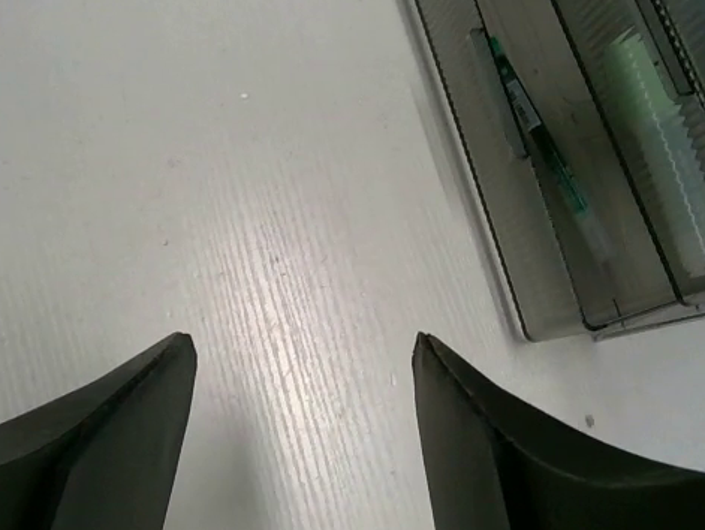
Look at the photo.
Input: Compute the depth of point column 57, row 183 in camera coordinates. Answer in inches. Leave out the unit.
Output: 10.7
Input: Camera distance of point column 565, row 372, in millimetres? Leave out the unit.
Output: 319
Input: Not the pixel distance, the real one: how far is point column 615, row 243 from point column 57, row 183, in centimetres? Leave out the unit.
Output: 28.1
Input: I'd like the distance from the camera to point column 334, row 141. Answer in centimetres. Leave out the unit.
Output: 31.7
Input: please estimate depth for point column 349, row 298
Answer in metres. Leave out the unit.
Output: 0.296
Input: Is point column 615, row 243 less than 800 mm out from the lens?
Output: yes
